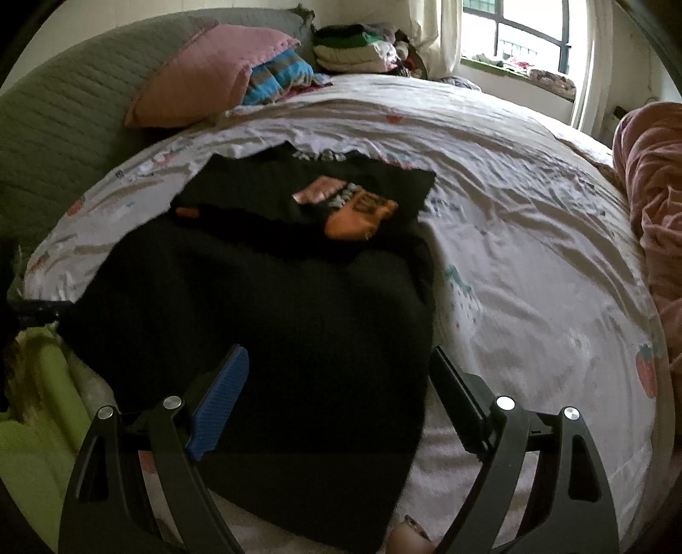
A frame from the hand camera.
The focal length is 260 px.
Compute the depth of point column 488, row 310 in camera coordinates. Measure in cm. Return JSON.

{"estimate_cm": 20.3}

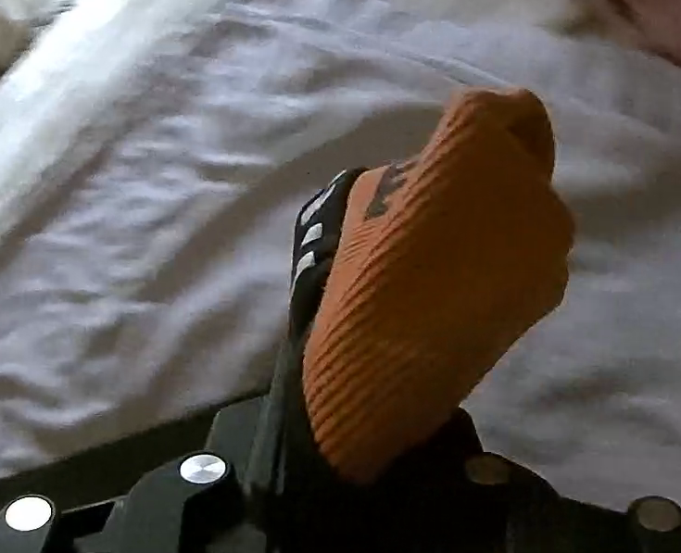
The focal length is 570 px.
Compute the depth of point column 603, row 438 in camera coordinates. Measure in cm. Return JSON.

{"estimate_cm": 14.0}

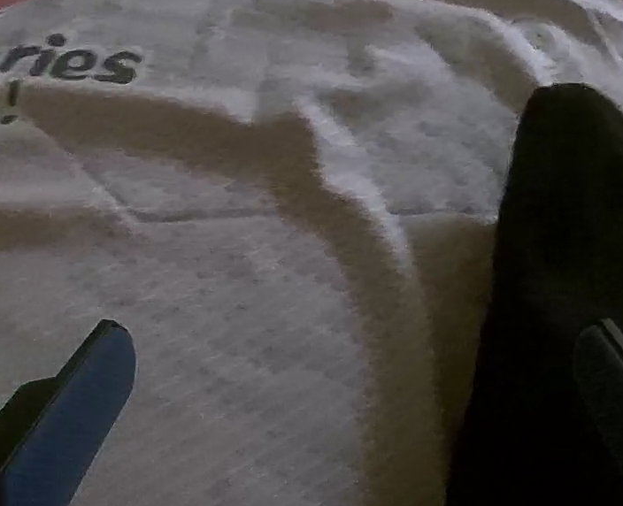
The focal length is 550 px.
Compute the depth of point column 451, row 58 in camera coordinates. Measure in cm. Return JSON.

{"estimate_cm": 20.4}

